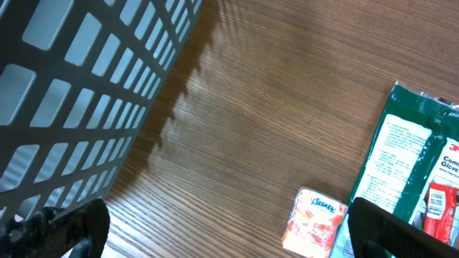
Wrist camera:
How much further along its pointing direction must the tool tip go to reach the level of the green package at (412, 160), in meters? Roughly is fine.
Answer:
0.16
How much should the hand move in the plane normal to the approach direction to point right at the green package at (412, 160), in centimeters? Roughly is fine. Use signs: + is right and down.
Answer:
(22, 8)
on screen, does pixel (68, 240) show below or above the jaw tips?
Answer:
below
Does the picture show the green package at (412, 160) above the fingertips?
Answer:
yes
